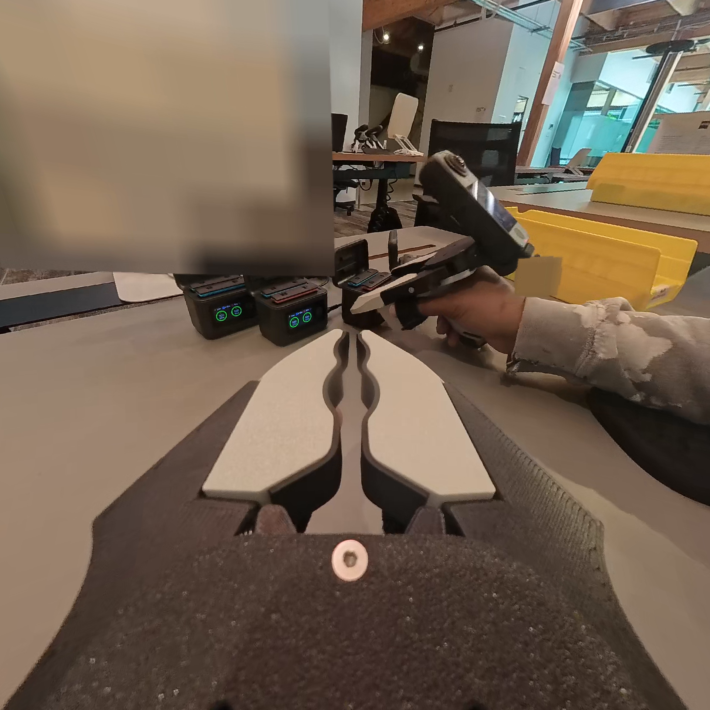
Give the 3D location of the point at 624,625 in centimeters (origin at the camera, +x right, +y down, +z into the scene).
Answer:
(4.2, 4.2, 4.6)

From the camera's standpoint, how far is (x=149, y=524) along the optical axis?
5.7cm

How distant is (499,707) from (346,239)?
763 mm

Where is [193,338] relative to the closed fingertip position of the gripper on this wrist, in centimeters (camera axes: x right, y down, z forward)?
(-18.4, -1.0, 20.0)

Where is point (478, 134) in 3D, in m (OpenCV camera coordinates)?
(0.600, -1.073, 1.449)

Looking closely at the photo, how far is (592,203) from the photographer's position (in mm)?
725

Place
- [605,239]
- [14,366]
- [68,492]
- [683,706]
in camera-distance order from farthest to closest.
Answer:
[605,239] → [14,366] → [68,492] → [683,706]

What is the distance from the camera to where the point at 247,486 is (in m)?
0.064

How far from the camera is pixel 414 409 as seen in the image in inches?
3.33

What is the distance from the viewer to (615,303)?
0.824ft

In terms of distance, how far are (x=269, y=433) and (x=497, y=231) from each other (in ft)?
0.848

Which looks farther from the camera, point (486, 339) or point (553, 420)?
point (486, 339)

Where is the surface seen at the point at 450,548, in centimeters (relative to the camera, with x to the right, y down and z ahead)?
(1.6, 3.3, 5.1)

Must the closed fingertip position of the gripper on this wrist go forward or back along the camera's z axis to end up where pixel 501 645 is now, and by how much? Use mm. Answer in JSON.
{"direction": "back", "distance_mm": 103}

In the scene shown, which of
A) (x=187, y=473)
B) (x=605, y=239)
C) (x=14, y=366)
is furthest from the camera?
(x=605, y=239)

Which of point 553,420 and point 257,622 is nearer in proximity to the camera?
point 257,622

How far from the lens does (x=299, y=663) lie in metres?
0.039

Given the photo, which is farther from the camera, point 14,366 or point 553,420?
point 14,366

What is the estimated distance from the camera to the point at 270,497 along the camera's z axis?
0.062 meters

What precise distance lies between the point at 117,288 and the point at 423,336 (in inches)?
17.57

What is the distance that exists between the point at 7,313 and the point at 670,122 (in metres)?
1.825

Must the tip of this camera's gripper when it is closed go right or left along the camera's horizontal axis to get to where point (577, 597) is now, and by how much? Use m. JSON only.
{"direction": "right", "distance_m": 0.038}

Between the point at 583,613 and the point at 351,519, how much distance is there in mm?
156

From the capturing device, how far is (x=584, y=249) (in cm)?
41.8

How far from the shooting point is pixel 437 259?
29.6cm

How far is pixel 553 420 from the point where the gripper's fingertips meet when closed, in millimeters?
220
